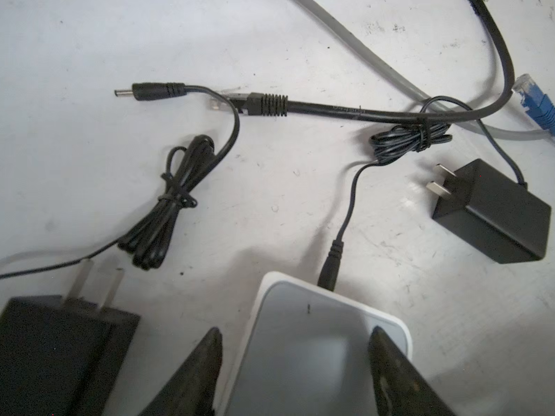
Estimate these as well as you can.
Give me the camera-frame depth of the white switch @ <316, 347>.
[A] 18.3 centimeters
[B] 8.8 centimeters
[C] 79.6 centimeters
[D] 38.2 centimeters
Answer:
B
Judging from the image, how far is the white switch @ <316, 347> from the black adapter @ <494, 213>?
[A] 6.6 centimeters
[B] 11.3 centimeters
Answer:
B
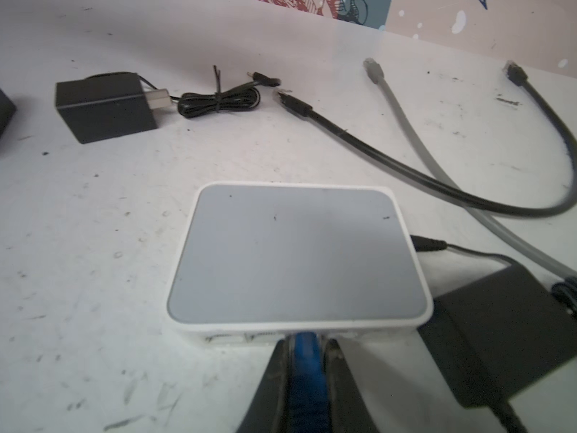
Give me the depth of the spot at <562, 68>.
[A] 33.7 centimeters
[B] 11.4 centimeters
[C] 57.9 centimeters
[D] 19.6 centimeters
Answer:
A
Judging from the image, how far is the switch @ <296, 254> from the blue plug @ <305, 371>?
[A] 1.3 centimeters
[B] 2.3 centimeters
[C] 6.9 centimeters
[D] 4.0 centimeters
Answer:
D
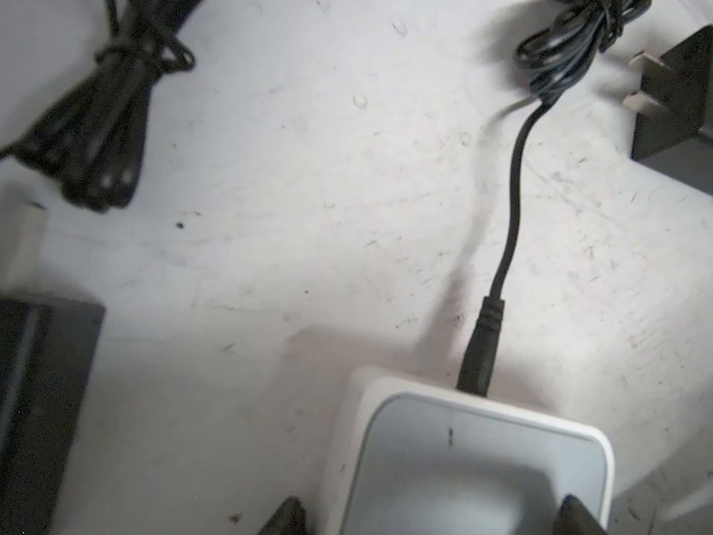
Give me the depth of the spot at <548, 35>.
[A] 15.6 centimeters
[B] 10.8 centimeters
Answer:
B
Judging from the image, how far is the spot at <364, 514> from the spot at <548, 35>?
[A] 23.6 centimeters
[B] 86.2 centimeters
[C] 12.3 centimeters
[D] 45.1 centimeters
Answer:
C
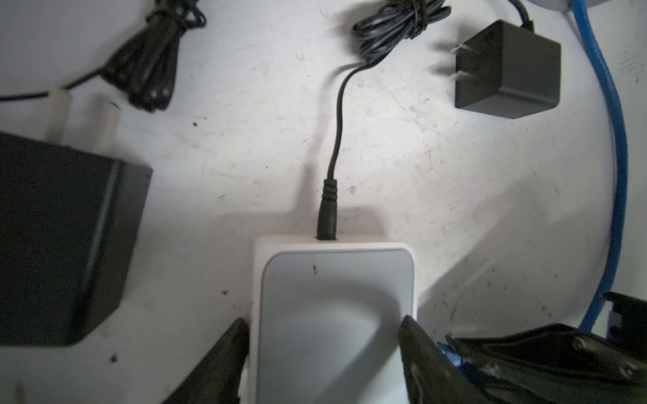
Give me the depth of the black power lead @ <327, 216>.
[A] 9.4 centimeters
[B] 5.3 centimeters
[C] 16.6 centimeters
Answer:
A
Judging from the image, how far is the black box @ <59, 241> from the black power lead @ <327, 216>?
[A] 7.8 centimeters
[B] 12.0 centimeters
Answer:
A
